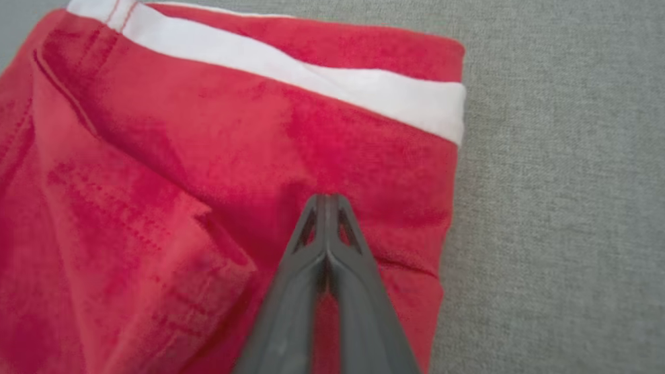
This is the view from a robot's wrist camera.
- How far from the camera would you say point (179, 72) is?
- 0.108 metres
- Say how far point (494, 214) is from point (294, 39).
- 0.090 metres
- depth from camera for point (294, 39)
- 0.110 metres
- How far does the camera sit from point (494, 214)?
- 0.110 metres
